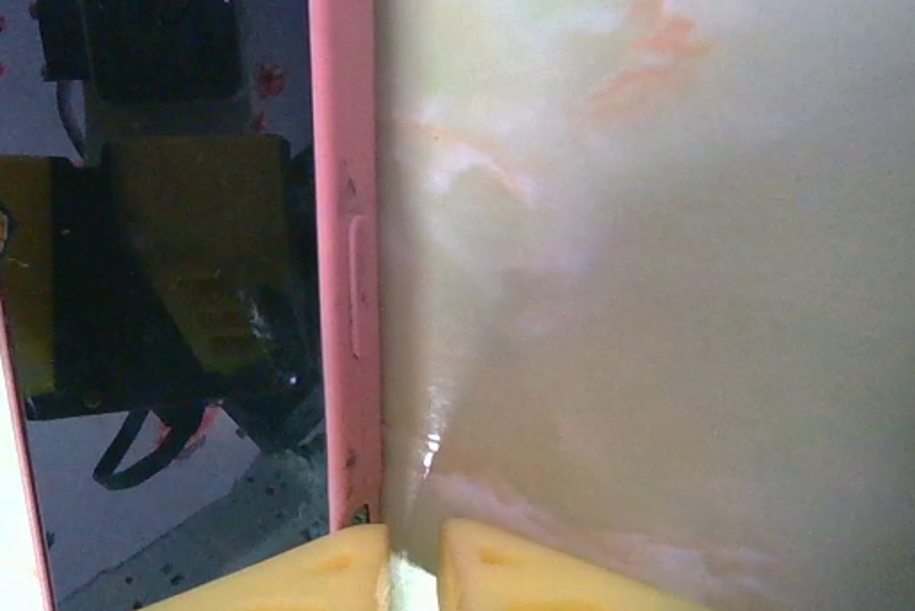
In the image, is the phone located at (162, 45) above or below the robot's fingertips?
Above
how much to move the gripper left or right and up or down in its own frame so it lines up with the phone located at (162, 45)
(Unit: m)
Left by 0.034 m / up by 0.062 m
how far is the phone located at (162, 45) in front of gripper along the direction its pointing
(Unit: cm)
2.7 cm
